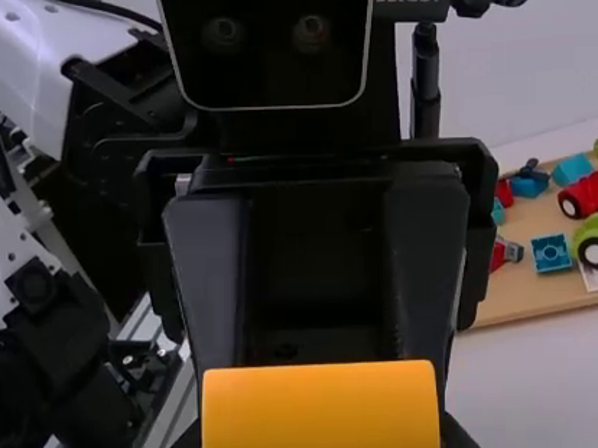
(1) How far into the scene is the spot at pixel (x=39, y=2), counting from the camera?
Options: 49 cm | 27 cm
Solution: 27 cm
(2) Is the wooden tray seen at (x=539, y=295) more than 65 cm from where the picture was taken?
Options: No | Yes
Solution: No
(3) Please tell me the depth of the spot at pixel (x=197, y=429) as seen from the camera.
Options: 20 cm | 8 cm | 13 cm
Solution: 8 cm
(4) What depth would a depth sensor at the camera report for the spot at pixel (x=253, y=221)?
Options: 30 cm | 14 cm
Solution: 14 cm
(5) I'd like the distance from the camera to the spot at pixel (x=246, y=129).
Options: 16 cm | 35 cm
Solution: 16 cm
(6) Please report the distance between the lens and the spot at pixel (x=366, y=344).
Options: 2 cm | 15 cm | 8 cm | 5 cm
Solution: 15 cm
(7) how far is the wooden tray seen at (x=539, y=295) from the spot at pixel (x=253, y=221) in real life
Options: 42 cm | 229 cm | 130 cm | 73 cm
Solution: 42 cm
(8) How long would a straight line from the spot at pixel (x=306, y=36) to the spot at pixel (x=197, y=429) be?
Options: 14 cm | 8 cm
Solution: 8 cm
